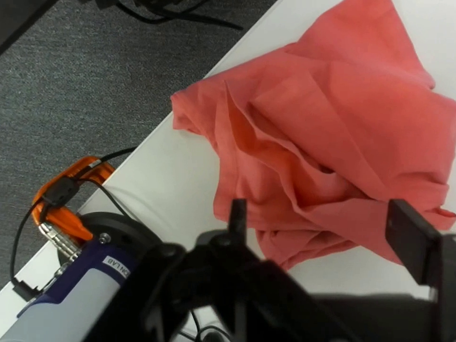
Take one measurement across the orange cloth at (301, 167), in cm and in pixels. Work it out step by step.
True size: about 19.8 cm
Opposite edges: (215, 215), (437, 94)
Size in pixels = sqrt((437 - 215)^2 + (215 - 94)^2) = 253 px
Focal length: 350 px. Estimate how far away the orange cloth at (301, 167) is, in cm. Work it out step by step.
Depth = focal length * true size / size in pixels = 350 * 19.8 / 253 = 27.4 cm
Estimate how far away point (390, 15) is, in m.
0.289
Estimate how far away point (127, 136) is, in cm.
129.8
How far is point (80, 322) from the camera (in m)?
0.360
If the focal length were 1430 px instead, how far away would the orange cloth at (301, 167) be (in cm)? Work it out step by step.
Depth = focal length * true size / size in pixels = 1430 * 19.8 / 253 = 111.9 cm
